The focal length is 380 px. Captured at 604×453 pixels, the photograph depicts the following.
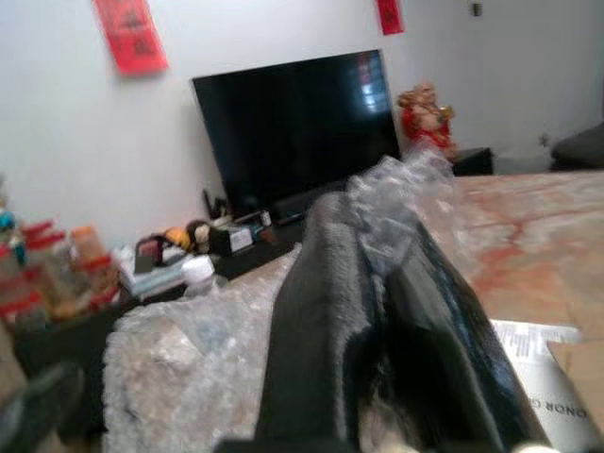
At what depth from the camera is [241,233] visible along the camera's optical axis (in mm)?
1347

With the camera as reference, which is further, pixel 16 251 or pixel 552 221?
pixel 16 251

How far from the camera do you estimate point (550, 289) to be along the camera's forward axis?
39.4cm

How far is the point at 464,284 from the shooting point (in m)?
0.066

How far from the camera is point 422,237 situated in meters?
0.070

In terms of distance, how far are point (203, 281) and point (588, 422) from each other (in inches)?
11.89

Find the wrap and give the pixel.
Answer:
(396,190)

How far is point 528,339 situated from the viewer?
0.299 meters

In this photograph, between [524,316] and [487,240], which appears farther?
[487,240]

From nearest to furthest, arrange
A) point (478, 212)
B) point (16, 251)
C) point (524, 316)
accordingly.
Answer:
point (524, 316) → point (478, 212) → point (16, 251)

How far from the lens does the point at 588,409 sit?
0.217 m

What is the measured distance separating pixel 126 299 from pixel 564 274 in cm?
111.5

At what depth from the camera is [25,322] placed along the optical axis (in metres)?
1.047

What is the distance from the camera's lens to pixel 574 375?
238mm

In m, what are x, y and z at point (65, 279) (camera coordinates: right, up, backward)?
(-0.697, -0.175, -1.127)

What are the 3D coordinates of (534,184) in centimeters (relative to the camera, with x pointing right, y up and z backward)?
(45.3, 7.0, -73.7)

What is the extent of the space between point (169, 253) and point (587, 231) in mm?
1108

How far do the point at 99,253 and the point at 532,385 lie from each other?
1308 millimetres
